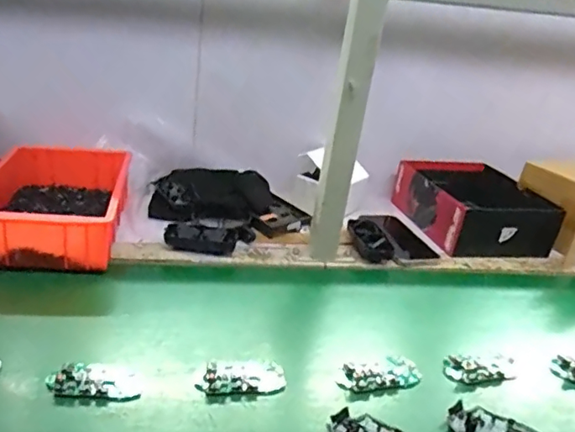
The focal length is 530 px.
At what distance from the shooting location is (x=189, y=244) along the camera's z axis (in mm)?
805

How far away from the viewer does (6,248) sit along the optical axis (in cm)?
68.4

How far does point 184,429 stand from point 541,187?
0.795 m

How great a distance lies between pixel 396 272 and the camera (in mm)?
843

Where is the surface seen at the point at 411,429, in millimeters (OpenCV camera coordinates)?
(127, 222, 560)

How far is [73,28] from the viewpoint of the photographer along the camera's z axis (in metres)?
0.894

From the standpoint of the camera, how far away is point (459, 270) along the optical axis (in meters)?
0.880

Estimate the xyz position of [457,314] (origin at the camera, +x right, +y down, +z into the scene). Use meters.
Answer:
(0.241, 0.143, 0.791)

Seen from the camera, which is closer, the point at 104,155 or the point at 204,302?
the point at 204,302

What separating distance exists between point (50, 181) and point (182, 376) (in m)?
0.535

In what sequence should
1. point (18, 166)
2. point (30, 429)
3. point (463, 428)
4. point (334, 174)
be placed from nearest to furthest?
point (30, 429)
point (463, 428)
point (334, 174)
point (18, 166)

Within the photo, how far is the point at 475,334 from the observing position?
76.8cm

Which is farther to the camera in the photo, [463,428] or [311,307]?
[311,307]

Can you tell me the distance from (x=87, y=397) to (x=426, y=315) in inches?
18.67

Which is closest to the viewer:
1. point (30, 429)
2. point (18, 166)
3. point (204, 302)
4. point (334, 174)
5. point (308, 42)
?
point (30, 429)

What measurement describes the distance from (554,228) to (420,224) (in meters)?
0.210

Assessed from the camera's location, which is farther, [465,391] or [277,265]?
[277,265]

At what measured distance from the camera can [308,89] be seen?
119.9 centimetres

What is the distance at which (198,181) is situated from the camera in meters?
0.941

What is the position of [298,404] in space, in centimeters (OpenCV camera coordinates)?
(1.1, 20.0, 56.0)

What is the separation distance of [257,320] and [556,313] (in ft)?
1.575

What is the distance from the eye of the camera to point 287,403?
56.2 cm

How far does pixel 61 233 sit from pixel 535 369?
62.5 cm
